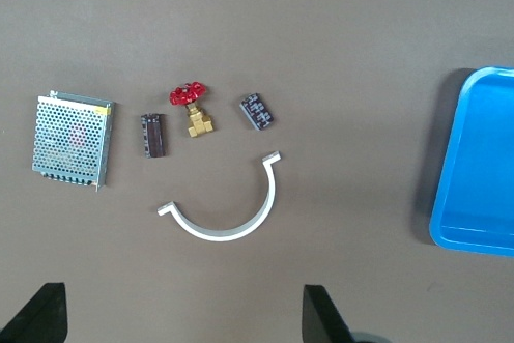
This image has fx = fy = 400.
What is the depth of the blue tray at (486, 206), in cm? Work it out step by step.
Actual size ≈ 26.3 cm
Opposite edges: (483, 68), (483, 252)
Apparent size = 252 - 68 = 184 px
Depth = focal length * actual size / apparent size = 400 * 26.3 / 184 = 57.2 cm
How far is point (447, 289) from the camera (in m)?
0.630
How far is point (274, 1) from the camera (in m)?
0.558
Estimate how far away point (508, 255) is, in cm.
57.8
